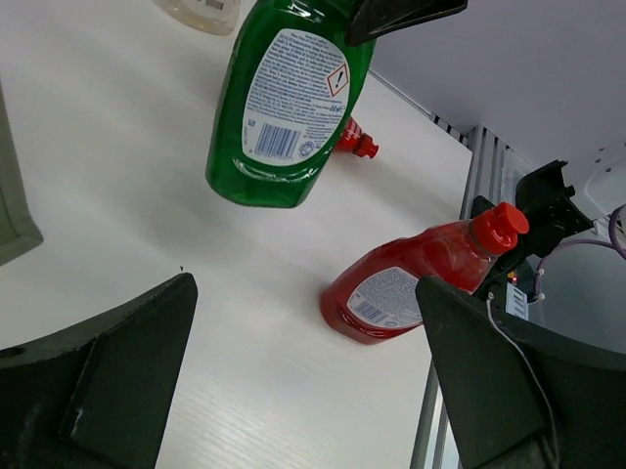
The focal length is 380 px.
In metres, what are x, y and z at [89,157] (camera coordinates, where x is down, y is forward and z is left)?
(-0.074, 0.350, 0.208)

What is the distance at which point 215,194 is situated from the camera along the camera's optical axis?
392 mm

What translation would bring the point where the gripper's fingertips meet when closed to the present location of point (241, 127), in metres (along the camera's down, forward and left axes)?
(-0.090, 0.094, 0.045)

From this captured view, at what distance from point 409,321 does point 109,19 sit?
18.72 inches

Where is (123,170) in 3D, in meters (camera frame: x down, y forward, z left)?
(-0.064, 0.359, 0.181)

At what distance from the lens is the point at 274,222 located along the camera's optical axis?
41.0cm

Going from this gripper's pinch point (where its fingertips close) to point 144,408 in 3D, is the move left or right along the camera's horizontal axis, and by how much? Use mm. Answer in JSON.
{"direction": "left", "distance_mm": 45}

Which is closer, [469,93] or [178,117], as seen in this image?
[178,117]

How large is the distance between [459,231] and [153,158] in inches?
11.65

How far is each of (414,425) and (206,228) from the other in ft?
0.92

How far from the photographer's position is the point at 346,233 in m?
0.45

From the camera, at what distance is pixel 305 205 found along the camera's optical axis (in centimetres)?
44.2

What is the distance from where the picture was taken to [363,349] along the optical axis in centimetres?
38.6

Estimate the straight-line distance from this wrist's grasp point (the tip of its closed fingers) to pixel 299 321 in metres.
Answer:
0.23

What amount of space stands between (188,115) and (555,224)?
1.424 feet

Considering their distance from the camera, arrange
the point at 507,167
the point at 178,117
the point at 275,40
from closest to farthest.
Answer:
the point at 275,40, the point at 178,117, the point at 507,167

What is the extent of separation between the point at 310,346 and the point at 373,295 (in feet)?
0.27

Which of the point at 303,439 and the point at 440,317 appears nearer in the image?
the point at 440,317

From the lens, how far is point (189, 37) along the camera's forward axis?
0.49 m

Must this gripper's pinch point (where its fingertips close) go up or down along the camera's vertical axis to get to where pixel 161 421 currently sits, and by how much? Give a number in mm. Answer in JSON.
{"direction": "down", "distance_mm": 37}

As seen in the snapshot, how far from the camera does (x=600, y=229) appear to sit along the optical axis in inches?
27.51

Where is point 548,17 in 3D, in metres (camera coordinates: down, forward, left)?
(-0.344, 0.587, -0.364)

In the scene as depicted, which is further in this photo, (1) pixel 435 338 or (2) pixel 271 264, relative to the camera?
(2) pixel 271 264

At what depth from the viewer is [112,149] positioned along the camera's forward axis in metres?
0.36

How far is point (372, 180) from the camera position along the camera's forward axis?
1.694 feet

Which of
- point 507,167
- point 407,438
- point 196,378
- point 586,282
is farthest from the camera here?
point 507,167

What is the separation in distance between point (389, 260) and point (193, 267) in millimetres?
175
